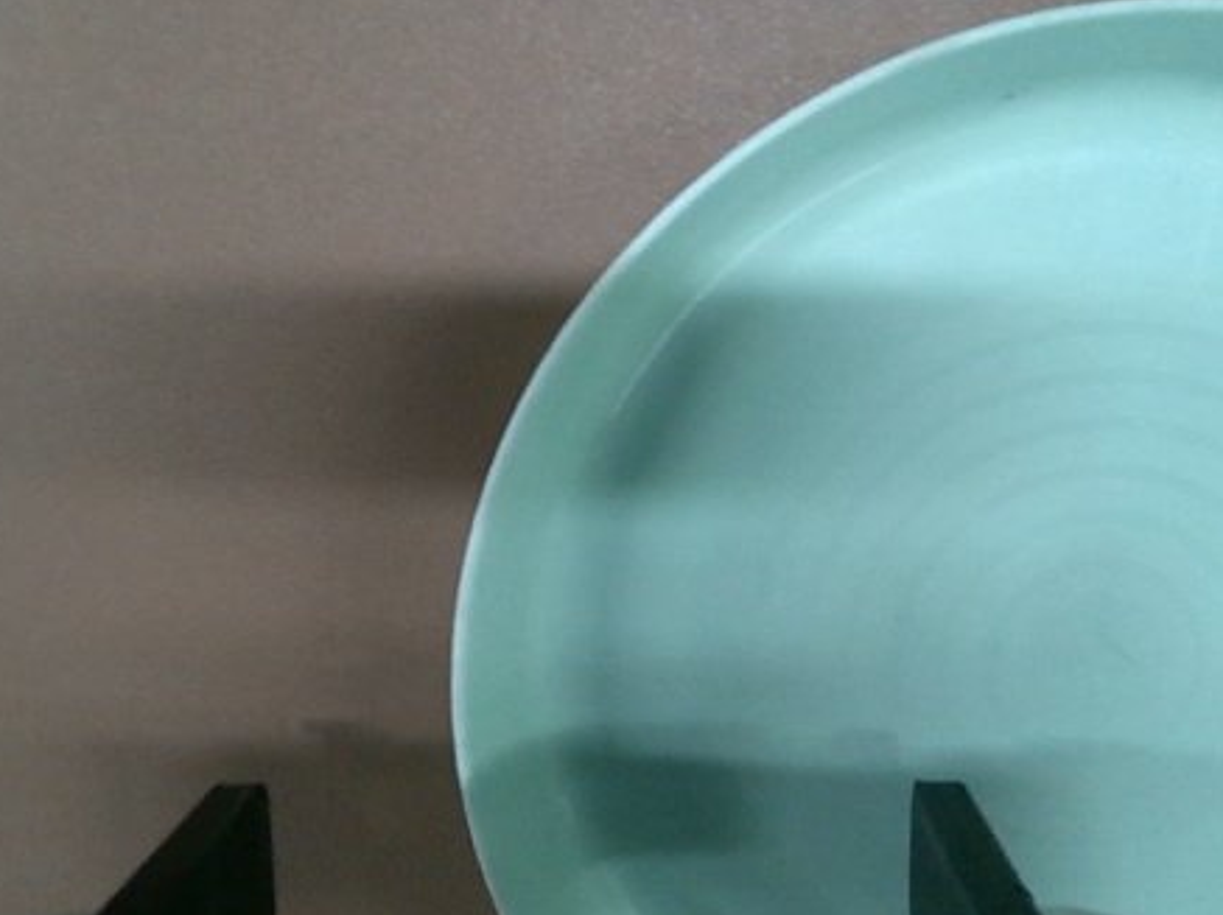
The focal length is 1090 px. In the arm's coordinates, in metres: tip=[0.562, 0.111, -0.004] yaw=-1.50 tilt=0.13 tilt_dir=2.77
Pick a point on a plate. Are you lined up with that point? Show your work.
Plate: at (1053, 435)
Going straight down, the gripper lands at: (592, 808)
Gap right in the picture ≈ 0.066 m
Gap up in the picture ≈ 0.057 m
Picture right, in the arm's axes = (cos(yaw), sin(yaw)) = (cos(-1.50), sin(-1.50)) = (0.071, -0.997)
Picture up, in the arm's axes = (-sin(yaw), cos(yaw)) = (0.997, 0.071)
Move = gap right · picture right + gap up · picture up = 0.066 · (0.071, -0.997) + 0.057 · (0.997, 0.071) = (0.062, -0.062) m
New position = tip + move = (0.562, 0.111) + (0.062, -0.062) = (0.624, 0.049) m
Length of the move = √(0.062² + (-0.062)²) = 0.088 m
Lined up (within 0.02 m)? 0.088 ≥ 0.02, so no
